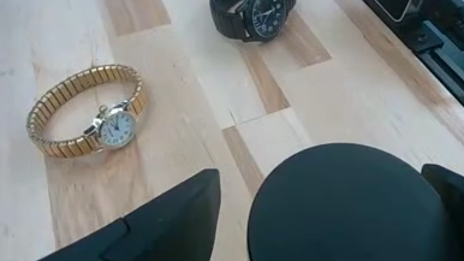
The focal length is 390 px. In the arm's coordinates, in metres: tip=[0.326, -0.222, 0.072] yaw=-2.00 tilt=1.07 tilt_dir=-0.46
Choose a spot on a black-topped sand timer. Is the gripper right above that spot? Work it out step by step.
Black-topped sand timer: pixel (345, 231)
Going straight down, the gripper lands at: (324, 182)
Gap right in the picture ≈ 0.000 m
Gap up in the picture ≈ -0.024 m
Picture right, in the arm's axes = (cos(yaw), sin(yaw)) = (cos(-2.00), sin(-2.00)) = (-0.416, -0.909)
Picture up, in the arm's axes = (-sin(yaw), cos(yaw)) = (0.909, -0.416)
Move = gap right * picture right + gap up * picture up = 0.000 * (-0.416, -0.909) + (-0.024) * (0.909, -0.416) = (-0.022, 0.010) m
Goal = tip + move = (0.326, -0.222) + (-0.022, 0.010) = (0.304, -0.212) m
Length of the move = sqrt((-0.022)^2 + 0.010^2) = 0.024 m
Lined up (within 0.02 m)? 0.024 >= 0.02, so no
